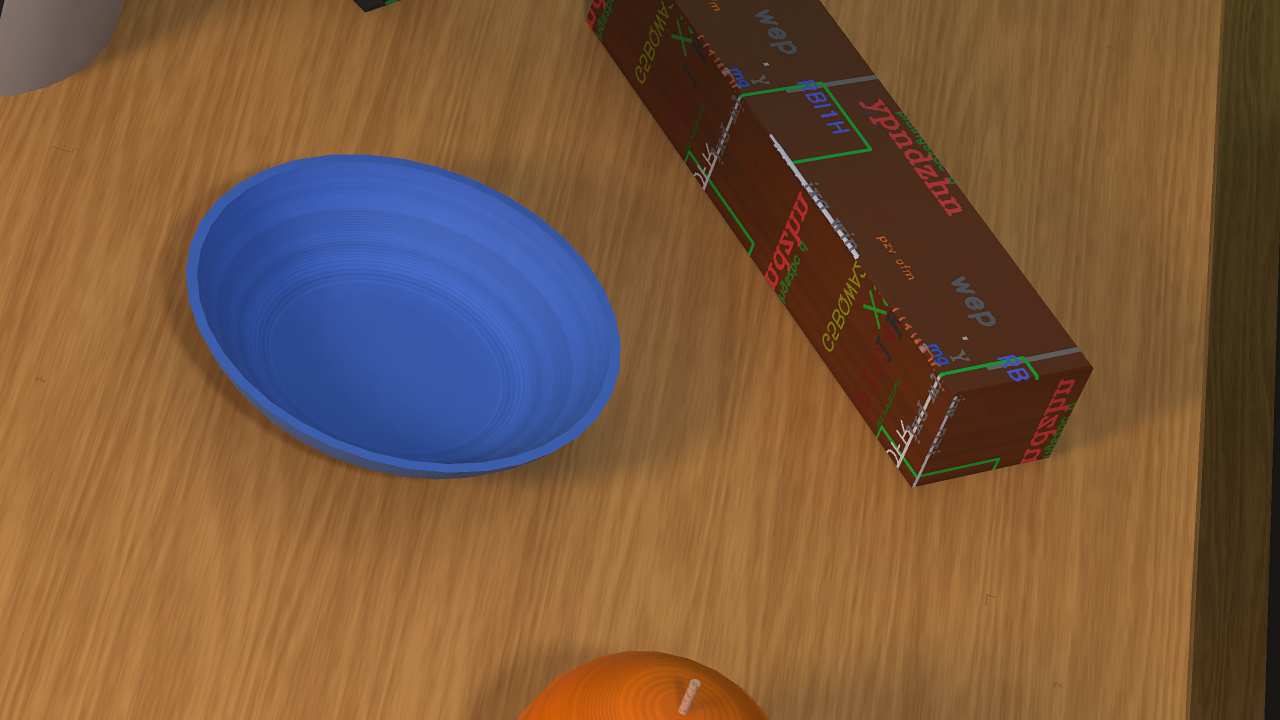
measured distance the box at (854, 228) to point (864, 293): 2 cm
measured depth of point (563, 316): 118 cm
depth at the bowl at (402, 316): 118 cm
the box at (854, 228) camera depth: 120 cm
depth reading for point (785, 128): 123 cm
point (1038, 400) depth estimate: 119 cm
point (921, 211) range from camera: 122 cm
